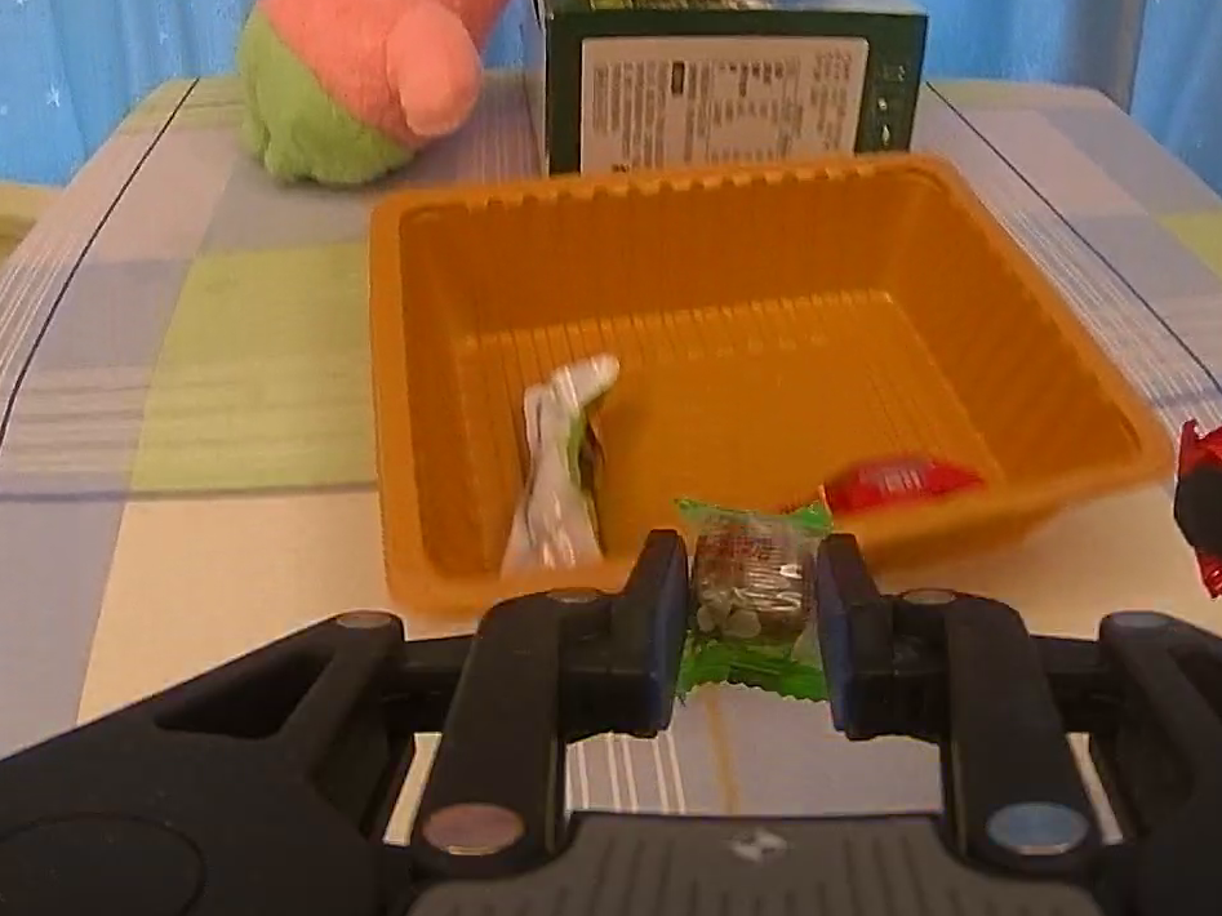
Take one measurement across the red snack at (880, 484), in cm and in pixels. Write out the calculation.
Real size ~ 5.3 cm
Opposite edges: (822, 496), (968, 467)
Size in pixels = sqrt((968 - 822)**2 + (496 - 467)**2) = 149 px
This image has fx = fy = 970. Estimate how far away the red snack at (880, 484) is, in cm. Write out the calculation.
Depth = focal length * real size / size in pixels = 970 * 5.3 / 149 = 34.5 cm
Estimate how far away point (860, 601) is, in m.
0.108
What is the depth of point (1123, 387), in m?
0.354
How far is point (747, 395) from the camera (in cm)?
41.8
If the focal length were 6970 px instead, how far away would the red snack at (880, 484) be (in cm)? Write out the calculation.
Depth = focal length * real size / size in pixels = 6970 * 5.3 / 149 = 247.9 cm
